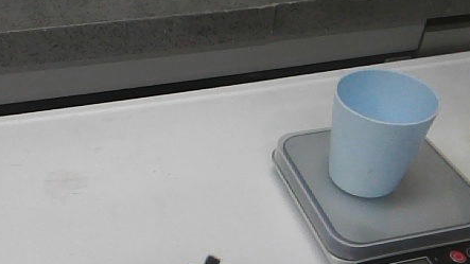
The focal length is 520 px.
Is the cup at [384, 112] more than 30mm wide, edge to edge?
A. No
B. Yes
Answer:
B
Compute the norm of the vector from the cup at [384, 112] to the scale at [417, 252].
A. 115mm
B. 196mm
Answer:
A
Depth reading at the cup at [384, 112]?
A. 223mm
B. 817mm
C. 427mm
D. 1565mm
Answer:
C
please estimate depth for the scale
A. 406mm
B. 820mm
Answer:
A
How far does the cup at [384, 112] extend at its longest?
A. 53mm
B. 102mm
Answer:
B
